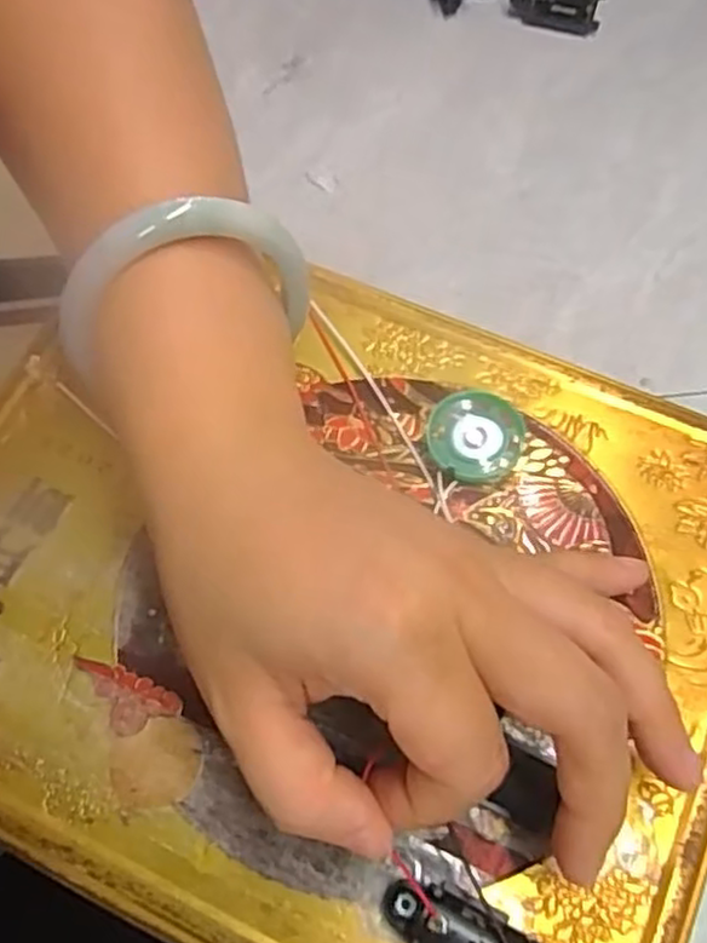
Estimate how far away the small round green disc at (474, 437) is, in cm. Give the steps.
Endpoints: (423, 435), (525, 435)
True size ≈ 3.0 cm
Size in pixels = 525 - 423 = 102 px
Focal length ≈ 830 px
Depth = focal length × true size / size in pixels = 830 × 3.0 / 102 = 24.4 cm
